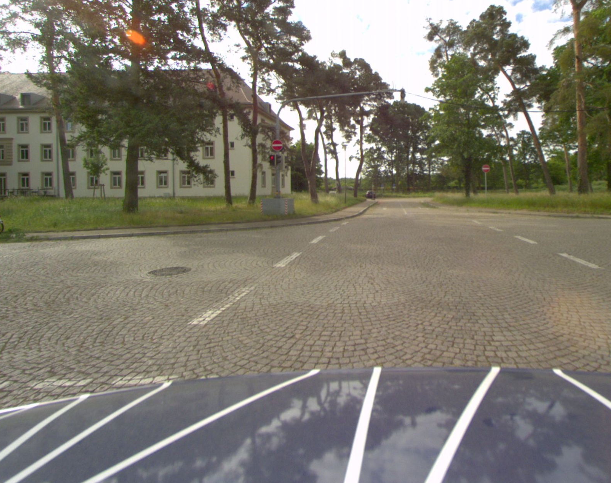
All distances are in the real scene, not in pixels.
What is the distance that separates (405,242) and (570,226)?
8194 millimetres

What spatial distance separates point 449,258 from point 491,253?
4.27ft

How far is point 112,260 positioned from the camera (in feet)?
32.8

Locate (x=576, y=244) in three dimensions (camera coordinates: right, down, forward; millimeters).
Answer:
(7709, 168, 8680)

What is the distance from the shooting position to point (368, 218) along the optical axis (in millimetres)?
20102

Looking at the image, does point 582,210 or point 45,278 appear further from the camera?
point 582,210

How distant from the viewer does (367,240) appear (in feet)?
36.6

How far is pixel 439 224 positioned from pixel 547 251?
7.06m

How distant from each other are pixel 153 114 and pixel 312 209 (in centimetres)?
1026

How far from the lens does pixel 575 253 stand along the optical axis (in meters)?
7.50

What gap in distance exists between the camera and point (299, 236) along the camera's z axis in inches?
510

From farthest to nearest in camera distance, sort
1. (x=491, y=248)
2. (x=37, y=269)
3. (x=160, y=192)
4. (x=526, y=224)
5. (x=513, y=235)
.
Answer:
1. (x=160, y=192)
2. (x=526, y=224)
3. (x=513, y=235)
4. (x=37, y=269)
5. (x=491, y=248)

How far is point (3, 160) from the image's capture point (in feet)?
170

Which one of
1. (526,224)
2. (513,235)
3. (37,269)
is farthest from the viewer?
(526,224)

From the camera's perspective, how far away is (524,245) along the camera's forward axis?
885cm

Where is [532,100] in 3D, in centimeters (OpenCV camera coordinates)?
(1838, -1124, 2404)

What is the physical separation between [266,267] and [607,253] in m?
8.12

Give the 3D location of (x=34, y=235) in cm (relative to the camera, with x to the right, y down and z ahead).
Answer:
(-988, -40, 1583)

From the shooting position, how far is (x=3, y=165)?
52.1 m

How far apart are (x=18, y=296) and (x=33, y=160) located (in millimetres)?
53325

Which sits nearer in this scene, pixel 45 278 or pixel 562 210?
pixel 45 278

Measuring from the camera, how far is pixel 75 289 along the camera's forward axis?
24.1ft

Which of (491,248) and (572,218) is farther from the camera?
(572,218)
